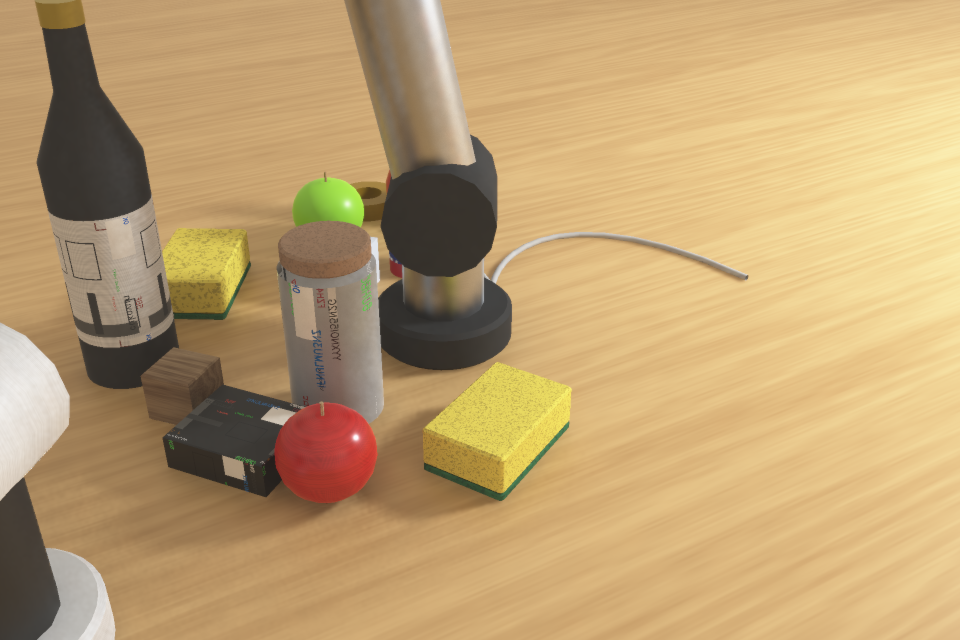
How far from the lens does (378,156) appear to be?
1.244 meters

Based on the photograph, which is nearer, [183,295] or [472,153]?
[472,153]

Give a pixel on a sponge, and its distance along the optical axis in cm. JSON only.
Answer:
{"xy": [205, 271], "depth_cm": 90.0}

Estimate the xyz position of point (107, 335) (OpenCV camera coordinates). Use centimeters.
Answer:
(-29.2, 1.2, 78.6)

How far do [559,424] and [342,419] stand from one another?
17.0 cm

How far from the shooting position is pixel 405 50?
72.1cm

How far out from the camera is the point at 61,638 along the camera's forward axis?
54.9 centimetres

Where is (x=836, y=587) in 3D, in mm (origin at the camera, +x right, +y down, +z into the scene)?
(224, 168, 630)

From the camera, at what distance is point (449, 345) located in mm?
821

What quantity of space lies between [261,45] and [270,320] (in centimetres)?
89.6

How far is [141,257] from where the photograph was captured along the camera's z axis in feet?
2.525

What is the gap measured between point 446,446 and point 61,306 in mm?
439

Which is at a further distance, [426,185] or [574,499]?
[426,185]

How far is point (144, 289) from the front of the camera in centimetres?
78.2

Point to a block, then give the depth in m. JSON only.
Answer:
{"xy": [180, 384], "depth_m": 0.747}

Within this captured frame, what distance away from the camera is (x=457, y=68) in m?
1.555

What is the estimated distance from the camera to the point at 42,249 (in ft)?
3.361

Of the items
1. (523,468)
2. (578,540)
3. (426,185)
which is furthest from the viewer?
(426,185)

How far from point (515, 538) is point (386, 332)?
243 mm
